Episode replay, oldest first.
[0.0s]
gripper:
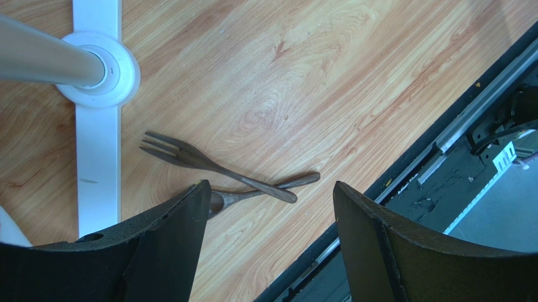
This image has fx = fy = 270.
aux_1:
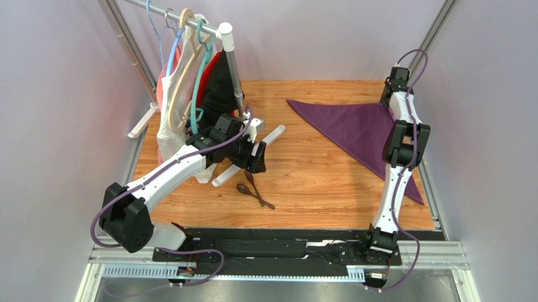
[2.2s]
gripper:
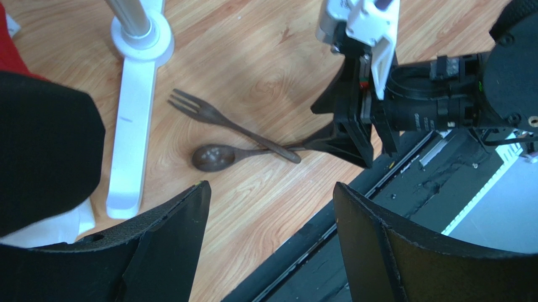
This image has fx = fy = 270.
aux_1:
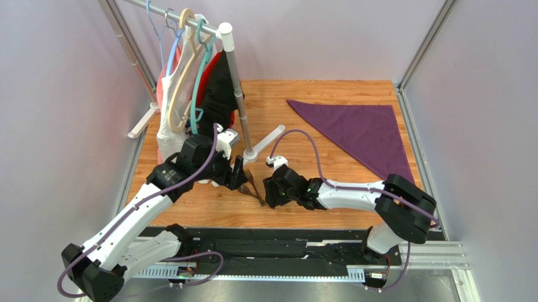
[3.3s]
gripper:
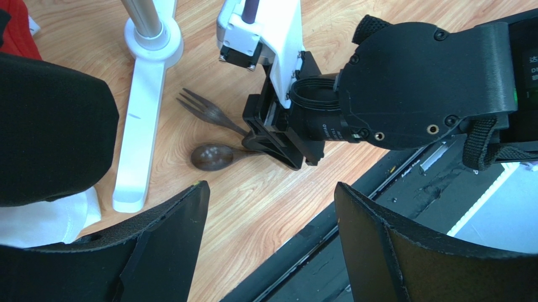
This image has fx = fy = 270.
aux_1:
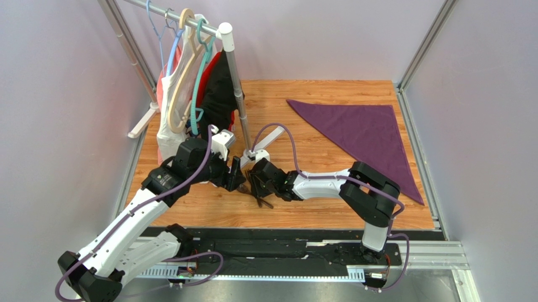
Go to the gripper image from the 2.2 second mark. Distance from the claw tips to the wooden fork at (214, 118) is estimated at 7.2 inches.
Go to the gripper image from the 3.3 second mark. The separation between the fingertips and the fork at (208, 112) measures 7.8 inches.
